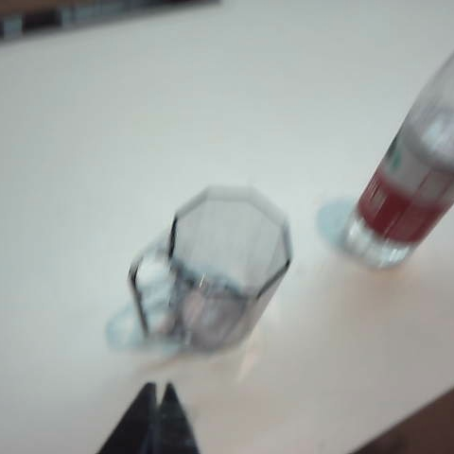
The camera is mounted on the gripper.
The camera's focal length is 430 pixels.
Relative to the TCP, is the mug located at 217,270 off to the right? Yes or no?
Yes.

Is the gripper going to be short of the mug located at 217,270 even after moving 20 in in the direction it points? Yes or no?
No.

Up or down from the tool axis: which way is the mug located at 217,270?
Down.

